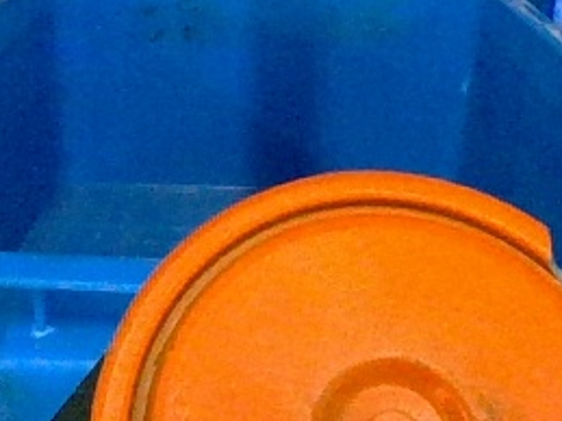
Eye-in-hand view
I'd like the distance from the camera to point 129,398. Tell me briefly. Point 129,398 sits about 2.6 inches away.
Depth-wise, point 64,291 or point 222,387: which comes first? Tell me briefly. Point 222,387, I think.
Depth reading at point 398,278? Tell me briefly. 2.7 inches, roughly.
